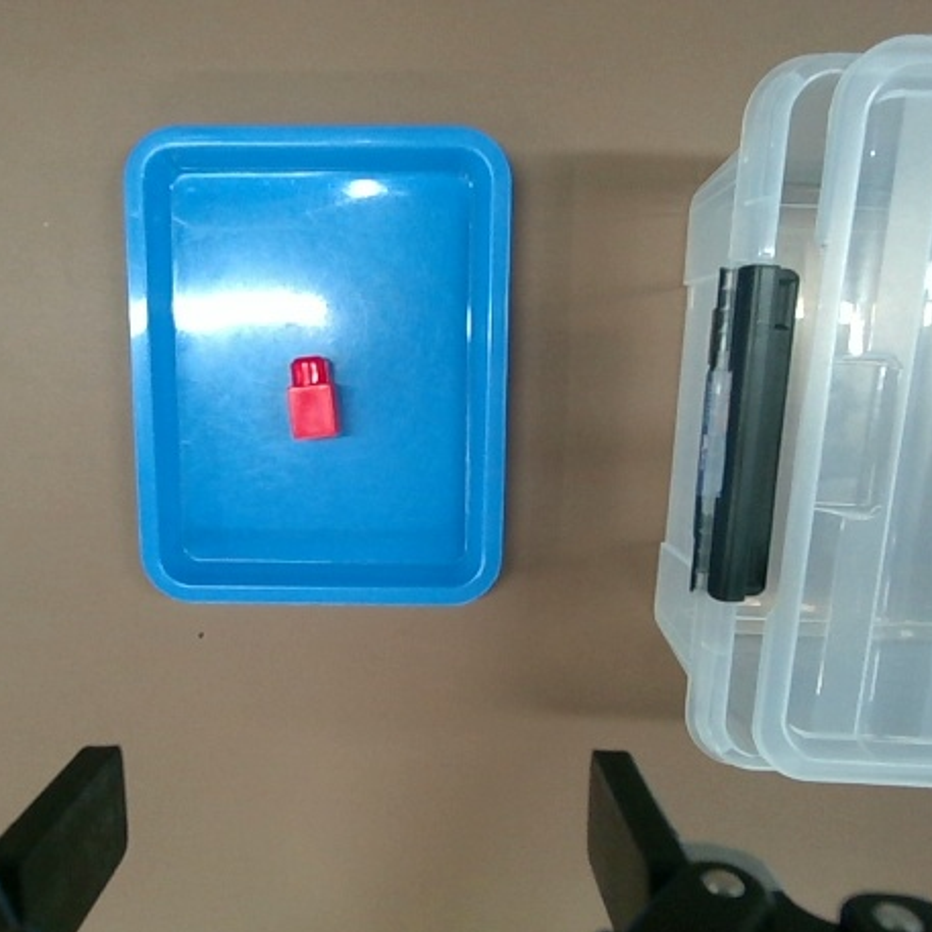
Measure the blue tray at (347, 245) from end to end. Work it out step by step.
True size ≈ 32.9 cm
Edges: (318, 129), (318, 600)
Size in pixels = 600 − 129 = 471 px
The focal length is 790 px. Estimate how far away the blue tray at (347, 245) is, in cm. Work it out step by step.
Distance from the camera = focal length × true size ÷ size in pixels = 790 × 32.9 ÷ 471 = 55.2 cm
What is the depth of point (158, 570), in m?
0.580
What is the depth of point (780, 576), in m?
0.425
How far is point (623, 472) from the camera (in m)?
0.595
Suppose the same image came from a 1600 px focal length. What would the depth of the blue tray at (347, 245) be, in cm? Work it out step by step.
Distance from the camera = focal length × true size ÷ size in pixels = 1600 × 32.9 ÷ 471 = 111.8 cm
